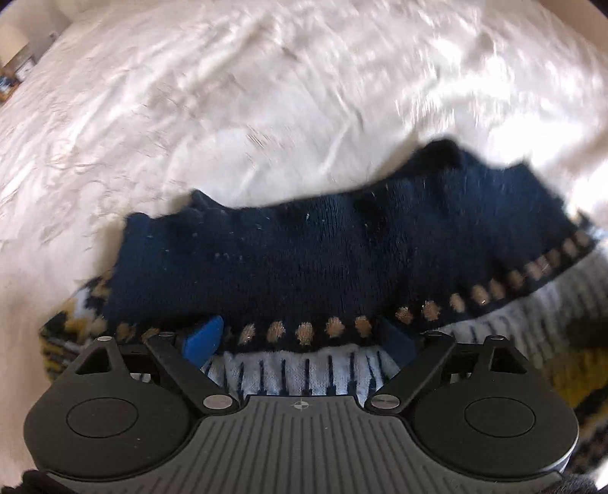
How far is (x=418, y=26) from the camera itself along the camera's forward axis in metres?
0.26

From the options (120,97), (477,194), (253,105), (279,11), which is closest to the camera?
(477,194)

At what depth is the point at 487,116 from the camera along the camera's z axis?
187mm

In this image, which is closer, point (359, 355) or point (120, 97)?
point (359, 355)

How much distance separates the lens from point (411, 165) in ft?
0.56

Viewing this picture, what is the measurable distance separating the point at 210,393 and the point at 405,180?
14.5 cm

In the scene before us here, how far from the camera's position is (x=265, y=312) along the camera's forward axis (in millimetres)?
135

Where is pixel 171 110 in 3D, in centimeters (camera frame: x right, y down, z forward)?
(-12.2, -13.5, 22.2)

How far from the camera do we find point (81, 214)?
0.18 metres

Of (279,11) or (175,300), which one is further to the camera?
(279,11)

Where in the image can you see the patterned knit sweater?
(341,266)

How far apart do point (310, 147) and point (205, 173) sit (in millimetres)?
77

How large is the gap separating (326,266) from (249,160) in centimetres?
9.9

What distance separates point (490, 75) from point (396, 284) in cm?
27.8

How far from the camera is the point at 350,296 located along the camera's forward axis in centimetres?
13.4

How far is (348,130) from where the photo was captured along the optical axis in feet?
0.62

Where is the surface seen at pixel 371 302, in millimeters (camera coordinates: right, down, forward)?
(34, 24, 133)

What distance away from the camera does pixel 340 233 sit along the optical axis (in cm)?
14.4
